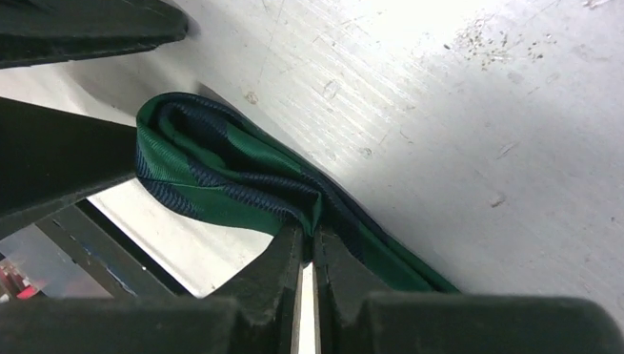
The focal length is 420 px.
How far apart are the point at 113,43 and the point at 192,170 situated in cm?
4.4

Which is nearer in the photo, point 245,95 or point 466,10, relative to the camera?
point 466,10

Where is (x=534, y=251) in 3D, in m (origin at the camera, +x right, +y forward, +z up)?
(0.060, 0.109, -0.020)

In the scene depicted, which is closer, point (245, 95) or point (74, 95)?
point (245, 95)

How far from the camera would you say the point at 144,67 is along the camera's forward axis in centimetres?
16.2

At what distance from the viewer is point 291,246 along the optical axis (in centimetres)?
11.2

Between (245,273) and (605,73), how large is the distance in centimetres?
8.3

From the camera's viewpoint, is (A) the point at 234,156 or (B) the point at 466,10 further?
(A) the point at 234,156

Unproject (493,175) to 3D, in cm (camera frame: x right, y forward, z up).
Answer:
(4.6, 10.3, 0.0)

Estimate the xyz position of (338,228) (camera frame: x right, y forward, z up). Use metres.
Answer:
(0.009, 0.138, -0.017)

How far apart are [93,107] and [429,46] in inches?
7.02

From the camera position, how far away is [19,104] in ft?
0.559

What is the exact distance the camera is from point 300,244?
114mm

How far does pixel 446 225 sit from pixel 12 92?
0.903 ft

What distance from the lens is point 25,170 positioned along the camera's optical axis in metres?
0.153

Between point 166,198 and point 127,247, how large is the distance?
19.8 cm

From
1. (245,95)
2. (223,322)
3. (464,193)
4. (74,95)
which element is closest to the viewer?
(223,322)

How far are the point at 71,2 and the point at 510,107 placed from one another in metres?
0.119

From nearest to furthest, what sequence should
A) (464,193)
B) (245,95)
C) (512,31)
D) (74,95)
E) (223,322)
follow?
(223,322) < (512,31) < (464,193) < (245,95) < (74,95)

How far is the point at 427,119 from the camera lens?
10.5 centimetres

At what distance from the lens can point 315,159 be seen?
13.7 cm

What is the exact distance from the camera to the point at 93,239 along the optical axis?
0.345 metres

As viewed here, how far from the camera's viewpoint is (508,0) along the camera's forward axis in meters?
0.080
